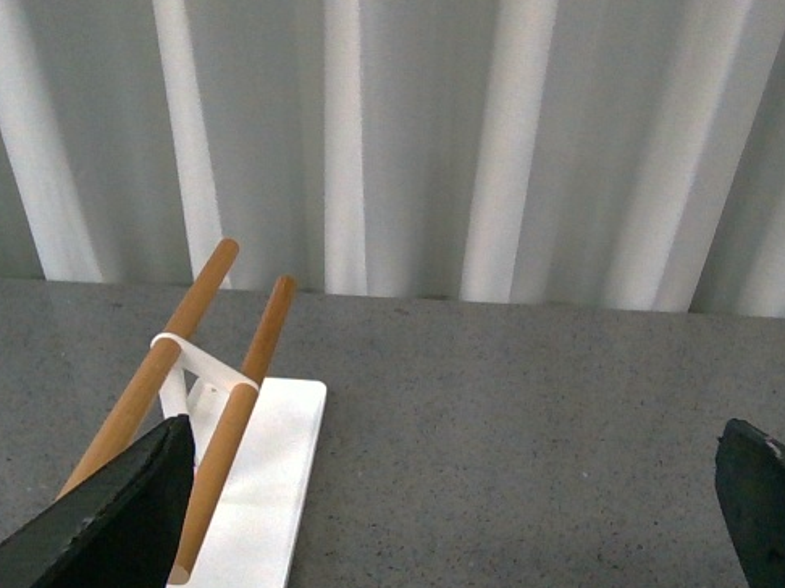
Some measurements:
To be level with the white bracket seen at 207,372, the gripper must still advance 22 cm.
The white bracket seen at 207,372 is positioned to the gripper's left.
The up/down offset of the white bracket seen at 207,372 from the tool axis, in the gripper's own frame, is 14 cm down.
